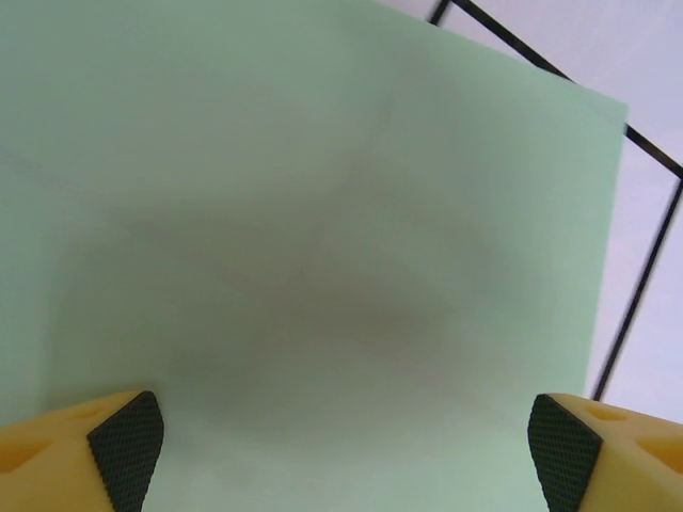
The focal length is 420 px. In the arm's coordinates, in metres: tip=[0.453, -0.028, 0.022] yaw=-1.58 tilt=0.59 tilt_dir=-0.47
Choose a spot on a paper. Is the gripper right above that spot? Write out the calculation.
Paper: at (316, 221)
Going straight down, the gripper lands at: (330, 396)
Offset right in the image: about -0.004 m
Offset up in the image: about 0.045 m
Image right, in the arm's axes = (cos(yaw), sin(yaw)) = (cos(-1.58), sin(-1.58)) = (-0.009, -1.000)
Image up, in the arm's axes = (-sin(yaw), cos(yaw)) = (1.000, -0.009)
Move = offset right * image right + offset up * image up = -0.004 * (-0.009, -1.000) + 0.045 * (1.000, -0.009) = (0.045, 0.004) m
Goal = tip + move = (0.453, -0.028) + (0.045, 0.004) = (0.498, -0.024) m
Length of the move = sqrt(0.045^2 + 0.004^2) = 0.045 m
Lined up (within 0.02 m)? 0.045 >= 0.02, so no
